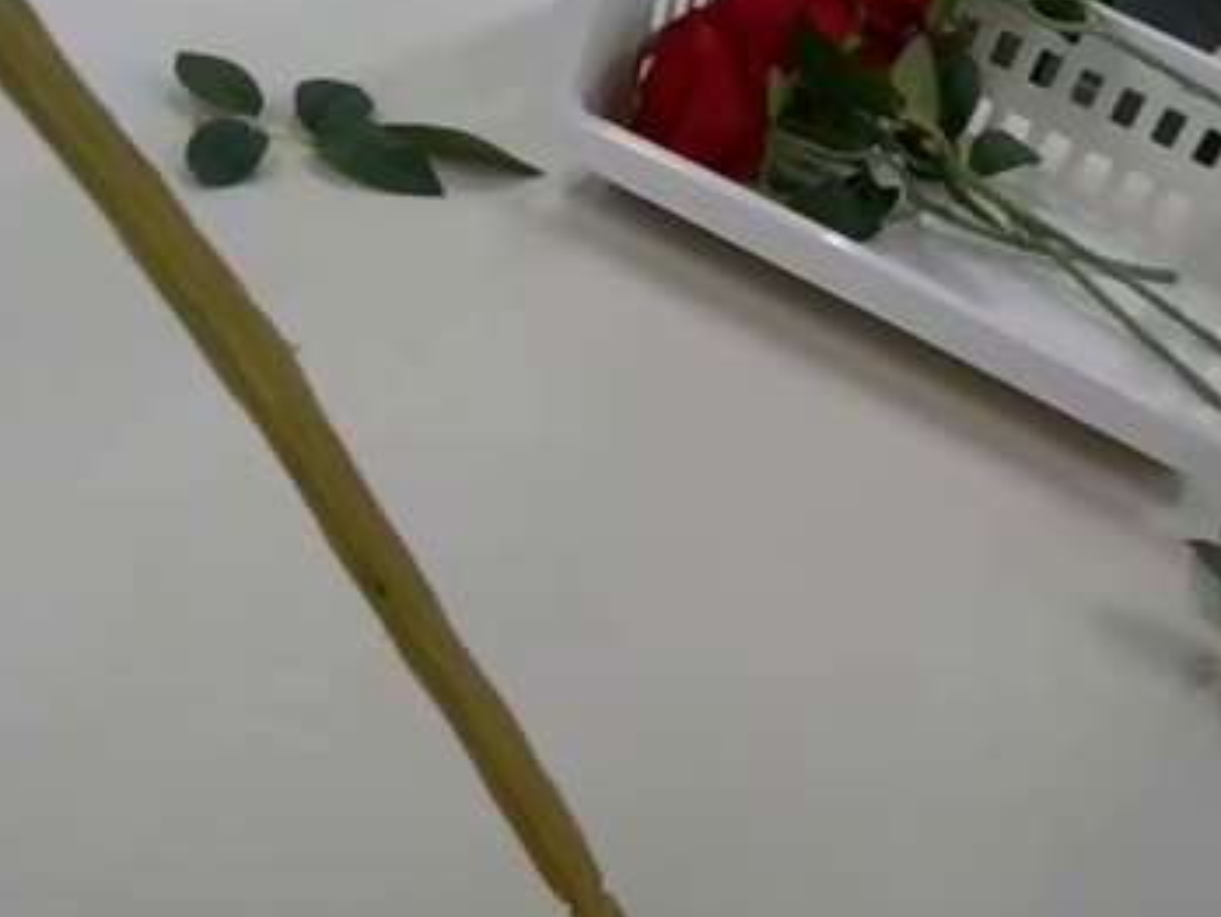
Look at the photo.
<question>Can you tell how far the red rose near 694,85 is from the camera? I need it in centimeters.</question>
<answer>60.4 centimeters</answer>
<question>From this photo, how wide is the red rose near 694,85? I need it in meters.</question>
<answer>0.059 meters</answer>
